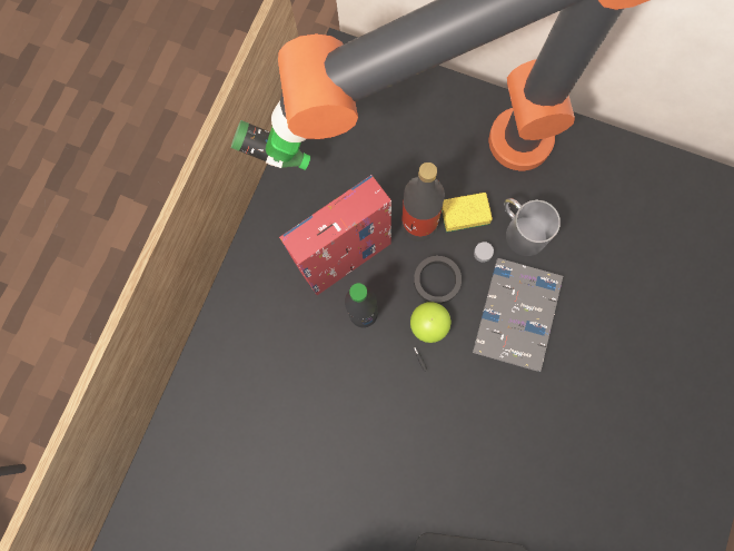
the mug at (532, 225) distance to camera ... 1.3m
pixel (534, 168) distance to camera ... 1.4m
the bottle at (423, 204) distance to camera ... 1.1m
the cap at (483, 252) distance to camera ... 1.3m
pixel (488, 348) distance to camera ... 1.3m
